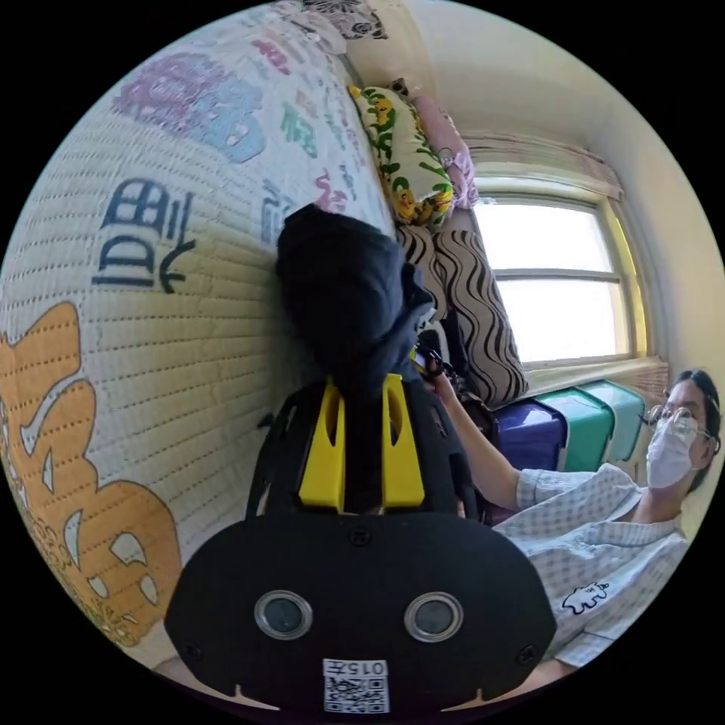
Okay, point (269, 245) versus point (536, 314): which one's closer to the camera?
The closer one is point (269, 245).

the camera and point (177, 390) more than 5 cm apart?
yes

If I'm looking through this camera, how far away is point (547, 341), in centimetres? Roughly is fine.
Close to 146 cm.

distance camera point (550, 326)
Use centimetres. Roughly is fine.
144 cm from the camera.

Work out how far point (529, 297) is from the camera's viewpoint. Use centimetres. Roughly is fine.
Around 149 cm.

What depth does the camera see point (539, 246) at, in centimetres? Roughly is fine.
139 cm, roughly.

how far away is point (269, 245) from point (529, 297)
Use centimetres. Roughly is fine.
~209 cm

